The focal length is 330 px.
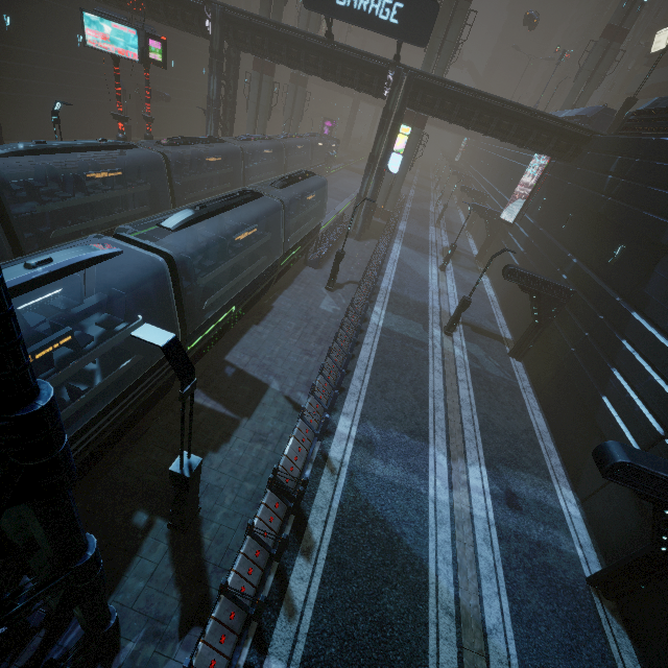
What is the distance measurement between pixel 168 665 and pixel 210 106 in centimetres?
3208

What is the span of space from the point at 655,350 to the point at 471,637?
1082 centimetres

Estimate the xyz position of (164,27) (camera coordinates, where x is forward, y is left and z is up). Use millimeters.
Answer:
(34688, 17615, 31815)

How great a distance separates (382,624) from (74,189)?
689 inches

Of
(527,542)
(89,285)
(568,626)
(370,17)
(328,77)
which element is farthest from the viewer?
(328,77)

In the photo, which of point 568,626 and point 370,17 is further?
point 370,17

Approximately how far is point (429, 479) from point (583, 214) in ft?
60.1

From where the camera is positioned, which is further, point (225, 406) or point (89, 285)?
point (89, 285)

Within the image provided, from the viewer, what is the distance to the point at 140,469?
9055 millimetres

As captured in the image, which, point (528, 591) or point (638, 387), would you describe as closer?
point (528, 591)

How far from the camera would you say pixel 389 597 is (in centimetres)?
827

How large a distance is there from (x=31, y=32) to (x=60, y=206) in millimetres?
23983

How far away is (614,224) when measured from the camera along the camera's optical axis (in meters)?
16.4

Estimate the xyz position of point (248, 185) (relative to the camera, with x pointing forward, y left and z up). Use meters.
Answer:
(25.92, 6.60, 11.54)

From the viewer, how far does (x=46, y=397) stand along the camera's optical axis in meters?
2.83

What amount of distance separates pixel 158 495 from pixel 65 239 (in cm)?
1152

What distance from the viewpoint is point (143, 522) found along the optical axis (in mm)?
8102

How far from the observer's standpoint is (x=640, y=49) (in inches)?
2007

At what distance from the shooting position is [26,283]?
6.13m

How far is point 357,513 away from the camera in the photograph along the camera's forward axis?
9.76 metres

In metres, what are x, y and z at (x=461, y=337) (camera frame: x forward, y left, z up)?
(20.20, -7.73, -0.22)

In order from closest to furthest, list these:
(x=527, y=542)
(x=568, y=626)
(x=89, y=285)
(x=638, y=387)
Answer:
(x=568, y=626)
(x=527, y=542)
(x=638, y=387)
(x=89, y=285)

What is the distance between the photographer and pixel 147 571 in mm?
7387
